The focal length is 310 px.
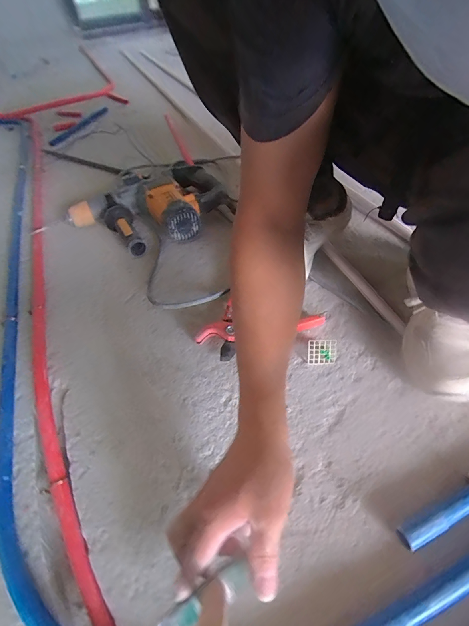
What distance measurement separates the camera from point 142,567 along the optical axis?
0.338m

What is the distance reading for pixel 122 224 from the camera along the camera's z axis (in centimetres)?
67.8

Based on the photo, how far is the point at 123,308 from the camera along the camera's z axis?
0.592 metres

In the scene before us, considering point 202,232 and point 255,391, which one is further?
point 202,232

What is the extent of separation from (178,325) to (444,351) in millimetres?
407

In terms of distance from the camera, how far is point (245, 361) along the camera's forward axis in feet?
1.076

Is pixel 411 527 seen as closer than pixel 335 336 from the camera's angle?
Yes

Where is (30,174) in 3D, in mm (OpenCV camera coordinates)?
(-672, -455, 1035)

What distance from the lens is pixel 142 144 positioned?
4.421 ft

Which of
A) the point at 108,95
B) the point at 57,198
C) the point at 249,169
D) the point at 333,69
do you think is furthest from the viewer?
the point at 108,95

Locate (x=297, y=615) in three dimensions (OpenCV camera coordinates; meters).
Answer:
(0.061, 0.293, 0.305)

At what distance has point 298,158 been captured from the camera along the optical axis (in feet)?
0.923

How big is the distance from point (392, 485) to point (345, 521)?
7.2cm

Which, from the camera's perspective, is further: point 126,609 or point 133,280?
point 133,280

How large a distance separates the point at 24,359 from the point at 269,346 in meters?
0.441

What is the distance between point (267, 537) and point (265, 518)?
0.059 ft

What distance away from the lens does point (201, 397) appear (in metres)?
0.463

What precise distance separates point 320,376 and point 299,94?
36.1 cm

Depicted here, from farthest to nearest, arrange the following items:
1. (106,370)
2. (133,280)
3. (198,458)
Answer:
(133,280), (106,370), (198,458)

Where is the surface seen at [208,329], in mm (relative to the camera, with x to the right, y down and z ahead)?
(-43, 27, 517)

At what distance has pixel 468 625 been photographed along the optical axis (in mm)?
296

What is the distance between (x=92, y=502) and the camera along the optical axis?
380mm

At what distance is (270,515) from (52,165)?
1.214 metres
